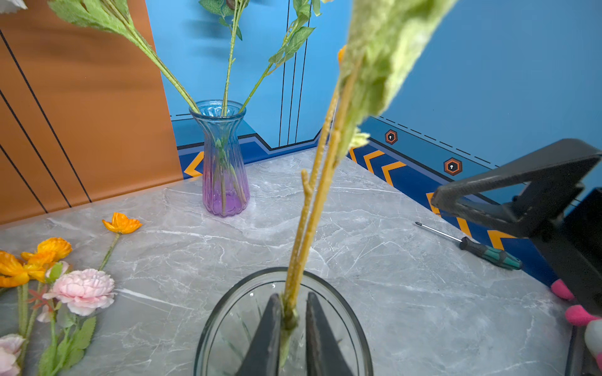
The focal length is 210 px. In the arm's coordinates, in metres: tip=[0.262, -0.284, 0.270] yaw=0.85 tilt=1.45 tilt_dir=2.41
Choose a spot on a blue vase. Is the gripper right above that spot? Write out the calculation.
Blue vase: at (224, 182)
Where the gripper would land: (291, 305)
Error right in the picture ≈ -0.120 m
Error up in the picture ≈ 0.321 m
Picture right, in the arm's axes = (cos(yaw), sin(yaw)) = (cos(0.85), sin(0.85)) = (0.660, 0.751)
Picture up, in the arm's axes = (-sin(yaw), cos(yaw)) = (-0.751, 0.660)
Move = error right × picture right + error up × picture up = -0.120 × (0.660, 0.751) + 0.321 × (-0.751, 0.660) = (-0.320, 0.122) m
Target = tip + move = (0.262, -0.284) + (-0.320, 0.122) = (-0.058, -0.162) m
Length of the move = √((-0.320)² + 0.122²) = 0.342 m
Lined up (within 0.02 m)? 0.342 ≥ 0.02, so no
